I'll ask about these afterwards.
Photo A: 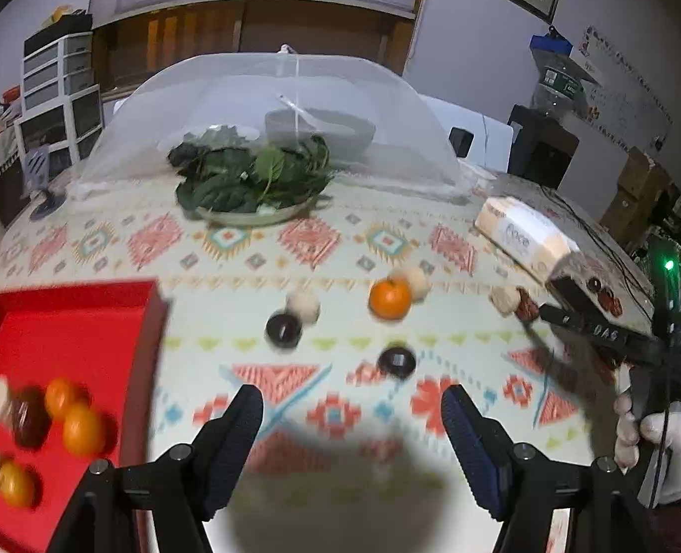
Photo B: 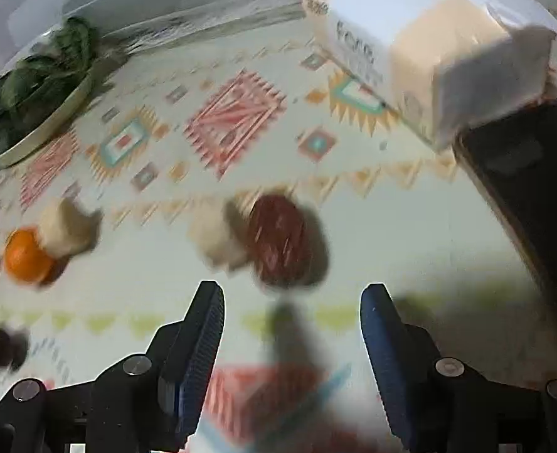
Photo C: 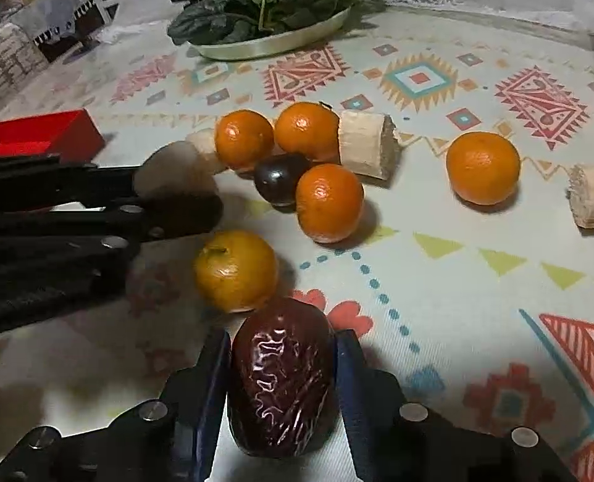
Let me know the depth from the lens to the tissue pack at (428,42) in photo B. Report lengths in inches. 5.7 inches
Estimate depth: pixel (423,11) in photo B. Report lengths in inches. 5.9 inches
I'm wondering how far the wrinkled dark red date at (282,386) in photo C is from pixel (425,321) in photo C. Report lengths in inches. 2.7 inches
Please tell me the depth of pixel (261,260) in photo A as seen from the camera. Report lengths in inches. 12.0 inches
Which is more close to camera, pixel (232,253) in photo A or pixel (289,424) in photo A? Pixel (289,424) in photo A
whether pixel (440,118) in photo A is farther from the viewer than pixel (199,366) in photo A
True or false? True
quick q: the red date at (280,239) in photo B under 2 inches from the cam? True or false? False
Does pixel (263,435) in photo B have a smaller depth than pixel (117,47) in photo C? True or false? True
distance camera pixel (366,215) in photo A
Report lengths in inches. 15.8 inches
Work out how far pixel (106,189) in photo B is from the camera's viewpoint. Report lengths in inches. 9.7 inches
